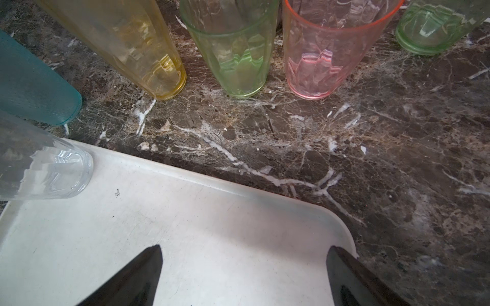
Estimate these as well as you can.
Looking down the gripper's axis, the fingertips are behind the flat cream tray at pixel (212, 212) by 7.7 centimeters.
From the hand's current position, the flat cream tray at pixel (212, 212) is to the left.
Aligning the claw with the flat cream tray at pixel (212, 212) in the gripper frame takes 3.0 centimeters left and 4.1 centimeters down.
